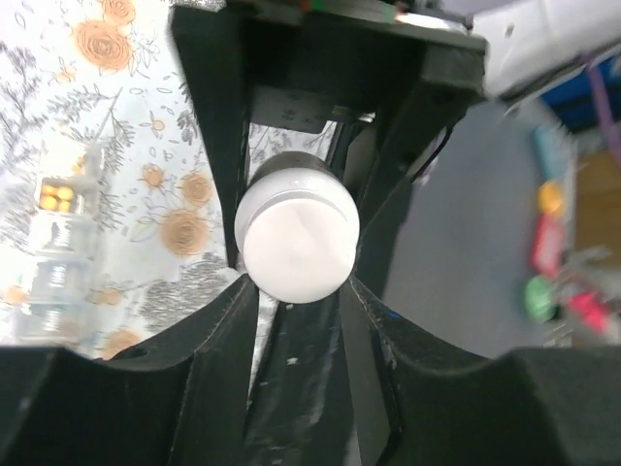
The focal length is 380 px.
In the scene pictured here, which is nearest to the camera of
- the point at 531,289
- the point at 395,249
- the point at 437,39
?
the point at 437,39

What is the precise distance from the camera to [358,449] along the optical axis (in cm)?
9.9

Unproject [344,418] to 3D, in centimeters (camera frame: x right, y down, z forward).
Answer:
(4.3, 18.8, 39.1)

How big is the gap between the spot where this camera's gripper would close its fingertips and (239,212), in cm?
3.6

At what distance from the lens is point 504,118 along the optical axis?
0.682 meters

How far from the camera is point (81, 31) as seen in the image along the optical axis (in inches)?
12.19

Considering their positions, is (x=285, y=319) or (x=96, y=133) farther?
(x=285, y=319)

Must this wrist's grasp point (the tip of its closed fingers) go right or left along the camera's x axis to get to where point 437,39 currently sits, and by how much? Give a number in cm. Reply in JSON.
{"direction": "right", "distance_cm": 4.3}

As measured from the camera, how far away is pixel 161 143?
1.089 feet

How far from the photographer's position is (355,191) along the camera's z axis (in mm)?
174

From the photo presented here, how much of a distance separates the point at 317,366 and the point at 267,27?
328 millimetres

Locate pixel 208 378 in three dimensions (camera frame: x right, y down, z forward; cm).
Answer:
(-1.8, 2.7, 7.1)

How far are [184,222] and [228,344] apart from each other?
260mm

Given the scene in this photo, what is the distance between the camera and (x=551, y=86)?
25.82 inches

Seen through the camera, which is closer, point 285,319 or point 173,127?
point 173,127

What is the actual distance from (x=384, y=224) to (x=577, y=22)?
0.847ft

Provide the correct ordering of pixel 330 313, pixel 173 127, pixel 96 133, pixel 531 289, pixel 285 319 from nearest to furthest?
pixel 96 133
pixel 173 127
pixel 285 319
pixel 330 313
pixel 531 289

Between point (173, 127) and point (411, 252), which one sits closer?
point (173, 127)

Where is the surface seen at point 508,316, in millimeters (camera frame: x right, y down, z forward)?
(322, 124, 590)

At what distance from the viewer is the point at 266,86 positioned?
0.160m

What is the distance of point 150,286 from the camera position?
0.308 m

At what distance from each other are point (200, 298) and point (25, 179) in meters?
0.158

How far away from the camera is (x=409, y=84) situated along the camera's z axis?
4.99 inches

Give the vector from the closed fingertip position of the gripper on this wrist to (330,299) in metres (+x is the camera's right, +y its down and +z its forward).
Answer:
(0.031, 0.049, 0.257)

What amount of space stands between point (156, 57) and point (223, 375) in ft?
1.120

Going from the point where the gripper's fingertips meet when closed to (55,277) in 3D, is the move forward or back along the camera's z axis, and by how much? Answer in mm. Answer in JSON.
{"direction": "forward", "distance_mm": 105}

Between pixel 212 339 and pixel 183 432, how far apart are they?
22mm
